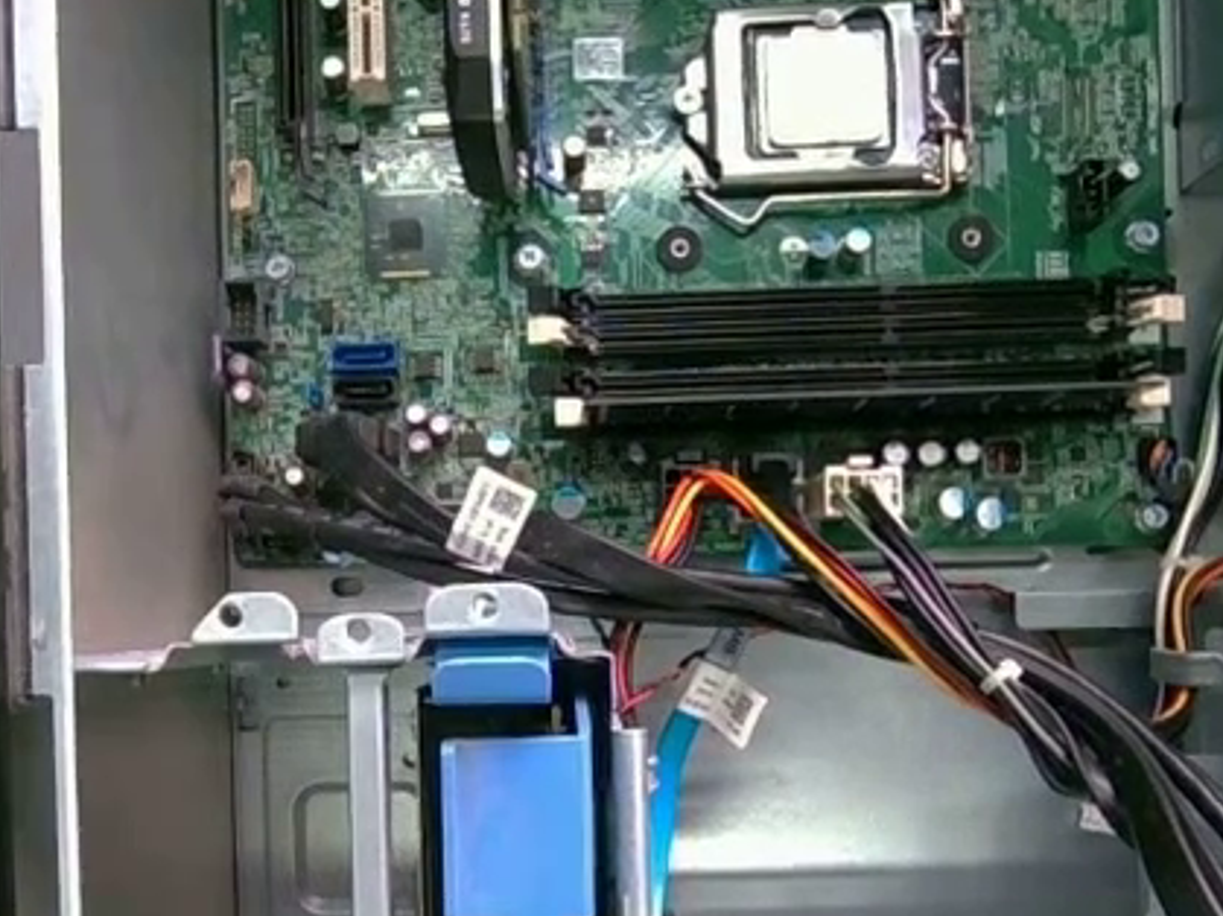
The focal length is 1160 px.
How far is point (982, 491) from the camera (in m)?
0.294
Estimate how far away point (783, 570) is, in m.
0.261
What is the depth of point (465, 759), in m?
0.161
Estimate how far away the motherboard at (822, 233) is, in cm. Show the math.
True size ≈ 24.1 cm
Edges: (229, 233), (1166, 233)
Size in the image = 1166 - 229 = 937 px
Distance = focal length · true size / size in the image = 1160 · 24.1 / 937 = 29.8 cm
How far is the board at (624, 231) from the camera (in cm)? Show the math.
True size ≈ 24.0 cm
Edges: (229, 231), (1163, 231)
Size in the image = 1163 - 229 = 934 px
Distance = focal length · true size / size in the image = 1160 · 24.0 / 934 = 29.8 cm
